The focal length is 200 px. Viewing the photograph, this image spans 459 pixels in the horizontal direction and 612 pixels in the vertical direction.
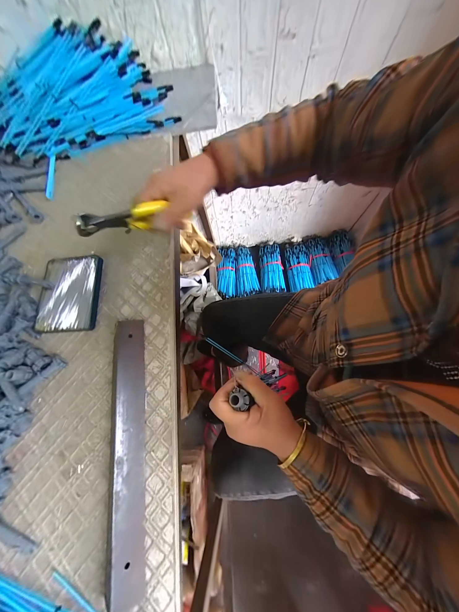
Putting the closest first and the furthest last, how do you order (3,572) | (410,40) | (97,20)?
(3,572) < (97,20) < (410,40)

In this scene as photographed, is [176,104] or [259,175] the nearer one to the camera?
[259,175]

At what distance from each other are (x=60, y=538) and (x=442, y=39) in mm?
1140

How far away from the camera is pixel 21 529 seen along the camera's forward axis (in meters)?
0.250

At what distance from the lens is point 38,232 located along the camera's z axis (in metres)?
0.373

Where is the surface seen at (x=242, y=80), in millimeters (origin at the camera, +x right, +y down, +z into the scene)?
(31, -526, 461)

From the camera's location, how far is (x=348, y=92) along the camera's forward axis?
0.236 m

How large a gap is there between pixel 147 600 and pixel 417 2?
1047 millimetres

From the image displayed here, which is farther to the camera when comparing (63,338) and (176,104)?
(176,104)

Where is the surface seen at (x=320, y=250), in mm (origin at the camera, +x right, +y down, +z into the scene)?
(492, -301, 1066)

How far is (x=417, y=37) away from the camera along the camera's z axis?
0.438 meters

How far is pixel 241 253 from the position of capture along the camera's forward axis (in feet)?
3.557

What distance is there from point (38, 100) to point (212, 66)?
353mm

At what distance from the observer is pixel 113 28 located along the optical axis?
38.5cm

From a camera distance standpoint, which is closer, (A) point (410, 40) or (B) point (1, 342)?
(B) point (1, 342)

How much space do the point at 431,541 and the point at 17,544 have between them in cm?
46.3

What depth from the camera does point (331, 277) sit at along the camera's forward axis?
95.6 centimetres

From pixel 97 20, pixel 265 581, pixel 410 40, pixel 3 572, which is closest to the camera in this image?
pixel 3 572

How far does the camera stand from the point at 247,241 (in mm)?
1129

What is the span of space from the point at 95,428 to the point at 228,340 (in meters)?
0.318

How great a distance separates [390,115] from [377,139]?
1.8cm

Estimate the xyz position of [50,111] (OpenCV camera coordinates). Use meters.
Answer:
(-0.335, -0.365, 0.372)

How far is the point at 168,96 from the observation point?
0.407 m
